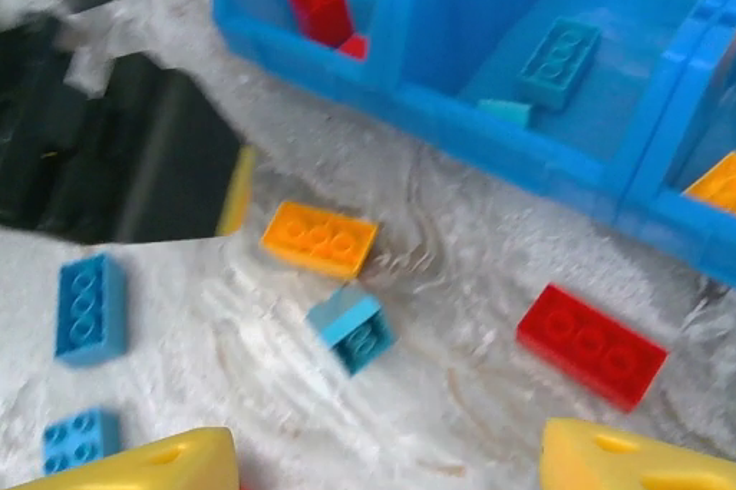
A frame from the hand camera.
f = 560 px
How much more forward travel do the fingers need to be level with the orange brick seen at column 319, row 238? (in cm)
22.9 cm
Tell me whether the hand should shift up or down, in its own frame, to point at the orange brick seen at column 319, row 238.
down
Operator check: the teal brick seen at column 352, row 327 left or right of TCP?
left
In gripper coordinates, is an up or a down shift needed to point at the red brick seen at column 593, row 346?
down
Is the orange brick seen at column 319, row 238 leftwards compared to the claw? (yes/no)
yes
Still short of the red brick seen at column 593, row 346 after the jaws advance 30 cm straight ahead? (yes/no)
no
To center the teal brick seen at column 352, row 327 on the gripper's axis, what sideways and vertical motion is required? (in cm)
left 1.4 cm / down 8.0 cm
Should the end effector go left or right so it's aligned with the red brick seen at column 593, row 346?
right
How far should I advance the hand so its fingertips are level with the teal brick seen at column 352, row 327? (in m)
0.153 m
